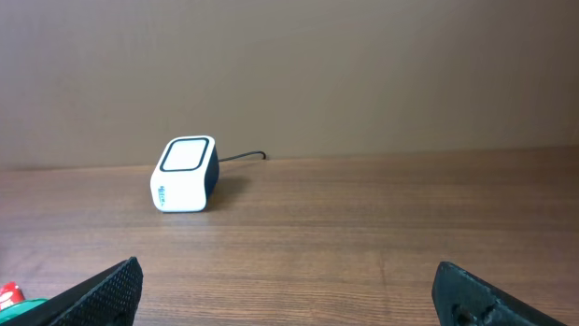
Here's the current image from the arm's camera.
The nearer to the camera, of point (514,274) and point (199,206), is point (514,274).
Measured from the camera, the closer of point (49,217) and point (515,318) is point (515,318).
The z-distance from the camera to point (30,262) is 40.2 centimetres.
In the real scene, point (337,115) and point (49,217) are separated by 54.3 centimetres, point to point.
Measured from the camera, point (319,53) is 54.8 centimetres away.
